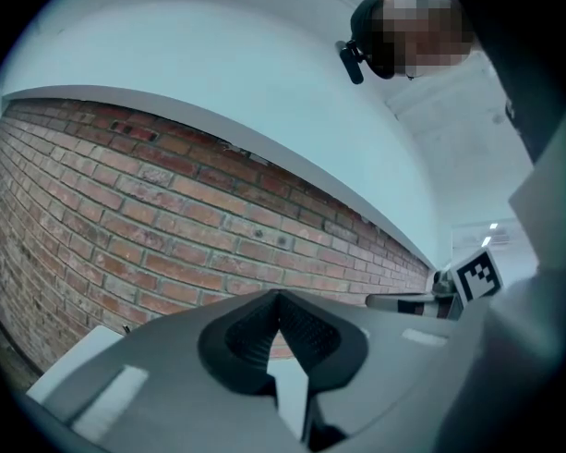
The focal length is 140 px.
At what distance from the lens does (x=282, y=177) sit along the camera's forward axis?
48.4 centimetres

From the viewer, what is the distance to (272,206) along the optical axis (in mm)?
460

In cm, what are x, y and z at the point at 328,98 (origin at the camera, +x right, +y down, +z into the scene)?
(19.9, -55.6, 46.4)

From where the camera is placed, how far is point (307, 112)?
1.293 feet

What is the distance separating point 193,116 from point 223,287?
1.597 ft

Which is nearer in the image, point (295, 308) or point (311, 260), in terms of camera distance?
point (295, 308)

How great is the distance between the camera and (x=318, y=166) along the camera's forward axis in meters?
0.39

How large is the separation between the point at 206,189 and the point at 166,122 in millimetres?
292

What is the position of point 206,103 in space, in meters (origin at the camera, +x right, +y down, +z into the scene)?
(-0.189, -0.306, 0.250)

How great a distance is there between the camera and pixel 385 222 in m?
0.61

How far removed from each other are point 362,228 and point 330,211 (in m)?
0.25

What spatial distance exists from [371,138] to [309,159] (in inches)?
20.68

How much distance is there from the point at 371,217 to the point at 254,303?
0.69 m

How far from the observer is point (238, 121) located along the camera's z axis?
11.25 inches

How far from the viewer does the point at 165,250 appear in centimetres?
30.8

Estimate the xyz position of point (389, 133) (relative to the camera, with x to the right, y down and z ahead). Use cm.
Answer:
(78.1, -67.7, 76.6)

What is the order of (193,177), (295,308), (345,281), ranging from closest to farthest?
1. (295,308)
2. (193,177)
3. (345,281)

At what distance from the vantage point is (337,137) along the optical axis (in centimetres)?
44.7

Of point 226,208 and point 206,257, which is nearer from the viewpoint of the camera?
point 206,257

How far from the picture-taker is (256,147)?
368mm

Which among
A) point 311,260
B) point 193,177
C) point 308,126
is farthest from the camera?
point 311,260

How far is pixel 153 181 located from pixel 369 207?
2.498 ft

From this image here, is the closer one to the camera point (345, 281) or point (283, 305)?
point (283, 305)
